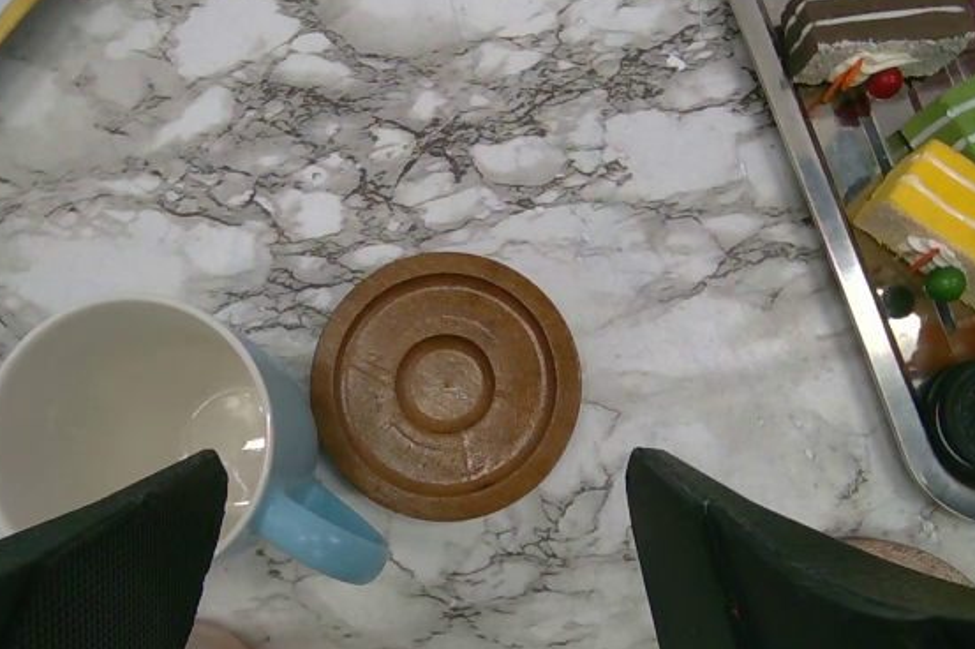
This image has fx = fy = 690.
1. Where should a robot be, right or left of the tray seen at (838, 154), to pull it away from the side edge of the picture it's nearest?
A) left
B) right
A
2. From the camera's view, to which side is the gripper displaced from the blue cup, right or left?
A) left
B) right
B
